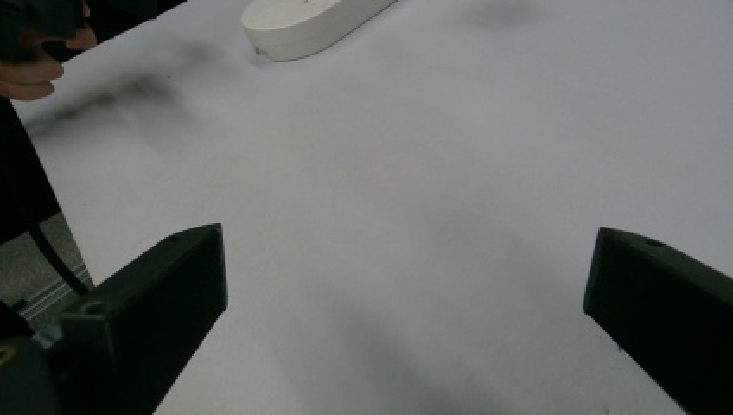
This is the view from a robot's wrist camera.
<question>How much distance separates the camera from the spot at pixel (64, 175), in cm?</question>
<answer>30.1 cm.</answer>
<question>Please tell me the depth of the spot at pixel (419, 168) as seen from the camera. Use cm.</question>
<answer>21.1 cm.</answer>
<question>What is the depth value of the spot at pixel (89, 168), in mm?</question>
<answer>298 mm.</answer>
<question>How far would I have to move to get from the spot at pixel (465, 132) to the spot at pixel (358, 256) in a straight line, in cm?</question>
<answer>9.8 cm.</answer>
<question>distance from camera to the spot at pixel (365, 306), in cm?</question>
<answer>16.8 cm.</answer>
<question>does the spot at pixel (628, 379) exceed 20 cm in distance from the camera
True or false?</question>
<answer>False.</answer>
